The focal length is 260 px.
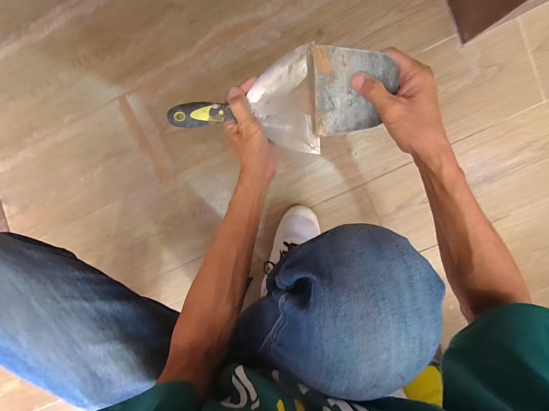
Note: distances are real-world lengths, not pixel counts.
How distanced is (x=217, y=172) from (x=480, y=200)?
1.974ft

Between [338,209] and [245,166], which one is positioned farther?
[338,209]

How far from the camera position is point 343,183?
583 mm

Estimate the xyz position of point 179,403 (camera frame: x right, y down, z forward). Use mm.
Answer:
(-90, 188, 244)

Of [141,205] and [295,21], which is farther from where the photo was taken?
[141,205]

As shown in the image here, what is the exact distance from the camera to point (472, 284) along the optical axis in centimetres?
32.2

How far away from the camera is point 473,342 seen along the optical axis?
0.918 feet

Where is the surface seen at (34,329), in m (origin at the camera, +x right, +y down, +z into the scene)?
(-0.278, 0.144, 0.299)

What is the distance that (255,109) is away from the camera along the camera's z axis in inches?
14.22

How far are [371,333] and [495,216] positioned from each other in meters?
0.60

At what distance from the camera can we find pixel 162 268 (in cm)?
63.5

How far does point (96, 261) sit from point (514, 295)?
79.1 centimetres

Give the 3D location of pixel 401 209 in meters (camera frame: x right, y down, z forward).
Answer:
(0.286, 0.008, 0.581)

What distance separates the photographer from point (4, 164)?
24.37 inches

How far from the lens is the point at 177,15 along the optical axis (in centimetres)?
54.4

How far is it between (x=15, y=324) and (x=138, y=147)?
404 mm

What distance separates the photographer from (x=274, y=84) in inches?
13.85

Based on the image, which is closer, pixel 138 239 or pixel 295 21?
pixel 295 21

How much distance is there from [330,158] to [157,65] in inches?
16.94

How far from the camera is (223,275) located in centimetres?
34.1

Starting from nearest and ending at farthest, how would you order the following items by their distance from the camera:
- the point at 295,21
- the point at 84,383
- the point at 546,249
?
the point at 84,383, the point at 295,21, the point at 546,249

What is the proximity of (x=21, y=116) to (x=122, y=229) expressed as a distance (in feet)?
1.12

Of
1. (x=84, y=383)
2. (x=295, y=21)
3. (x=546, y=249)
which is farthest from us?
(x=546, y=249)
